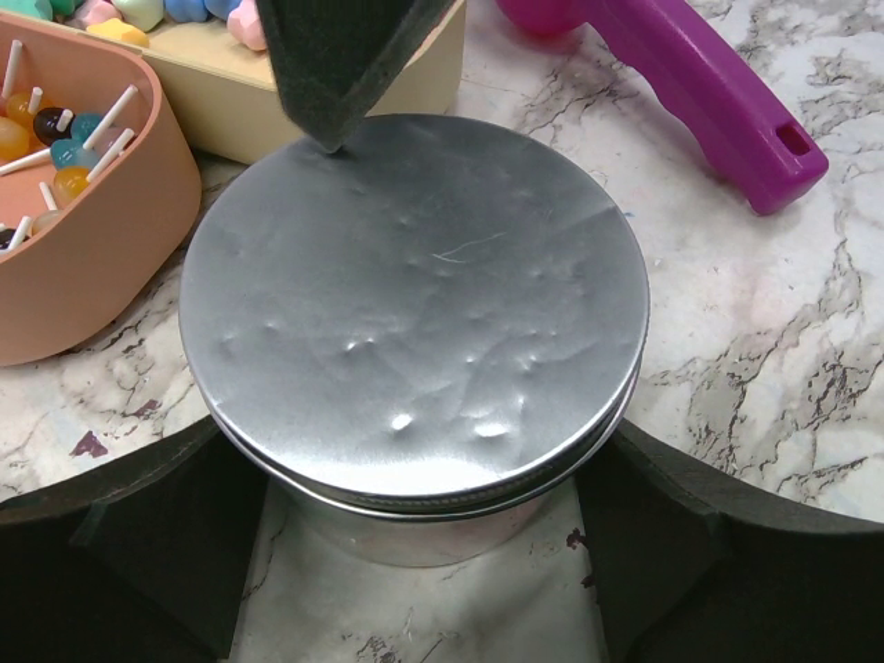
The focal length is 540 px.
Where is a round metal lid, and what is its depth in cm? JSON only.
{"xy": [416, 304], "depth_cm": 8.9}
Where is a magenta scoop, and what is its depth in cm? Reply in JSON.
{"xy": [753, 141], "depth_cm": 18.9}
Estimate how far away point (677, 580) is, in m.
0.08
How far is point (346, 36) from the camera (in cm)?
8.6
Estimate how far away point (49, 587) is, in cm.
6.2
